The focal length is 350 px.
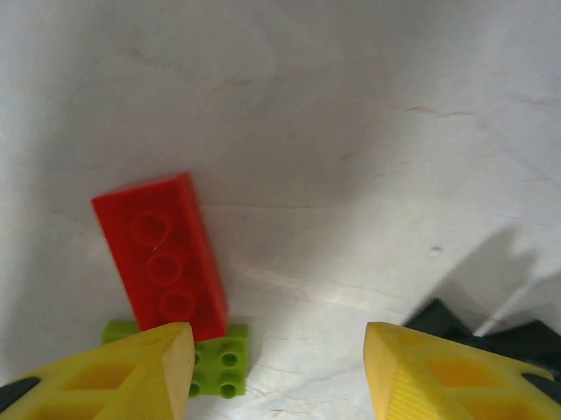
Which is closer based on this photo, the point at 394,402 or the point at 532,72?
the point at 394,402

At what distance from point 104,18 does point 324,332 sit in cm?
15.8

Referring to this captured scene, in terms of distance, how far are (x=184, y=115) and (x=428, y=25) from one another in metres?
0.100

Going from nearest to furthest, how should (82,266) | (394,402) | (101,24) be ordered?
(394,402), (101,24), (82,266)

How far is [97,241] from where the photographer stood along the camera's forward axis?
0.477 feet

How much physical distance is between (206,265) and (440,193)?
0.103 metres

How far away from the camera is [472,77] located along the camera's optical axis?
0.136 metres

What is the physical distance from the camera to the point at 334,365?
0.169 meters

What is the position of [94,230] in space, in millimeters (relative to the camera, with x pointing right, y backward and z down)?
(-76, -144, 8)

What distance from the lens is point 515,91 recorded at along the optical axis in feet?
0.454

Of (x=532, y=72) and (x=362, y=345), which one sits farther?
(x=362, y=345)

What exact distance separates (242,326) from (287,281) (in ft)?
0.100

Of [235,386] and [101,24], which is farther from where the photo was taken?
[235,386]

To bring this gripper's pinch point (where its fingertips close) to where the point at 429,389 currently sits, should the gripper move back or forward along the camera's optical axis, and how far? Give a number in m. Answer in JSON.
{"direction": "back", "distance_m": 0.034}

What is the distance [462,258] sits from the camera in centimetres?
15.7

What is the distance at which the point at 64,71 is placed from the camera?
127 millimetres

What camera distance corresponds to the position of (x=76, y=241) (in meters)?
0.145

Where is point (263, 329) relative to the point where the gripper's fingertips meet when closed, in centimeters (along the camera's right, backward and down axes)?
(-0.6, -6.8, 2.0)

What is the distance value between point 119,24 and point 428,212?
14.4 cm

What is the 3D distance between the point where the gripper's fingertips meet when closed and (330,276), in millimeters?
68

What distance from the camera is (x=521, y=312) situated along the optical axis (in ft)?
0.547

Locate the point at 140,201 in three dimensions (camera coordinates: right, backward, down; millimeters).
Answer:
(-47, -121, -3)

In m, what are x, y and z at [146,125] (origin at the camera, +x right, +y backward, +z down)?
(-0.050, -0.134, -0.034)

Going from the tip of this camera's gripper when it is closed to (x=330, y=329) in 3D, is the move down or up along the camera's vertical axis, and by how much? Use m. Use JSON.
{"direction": "down", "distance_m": 0.021}

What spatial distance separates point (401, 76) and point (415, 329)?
111 millimetres

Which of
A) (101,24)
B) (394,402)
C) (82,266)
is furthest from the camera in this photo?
(82,266)

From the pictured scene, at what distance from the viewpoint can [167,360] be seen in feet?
0.241
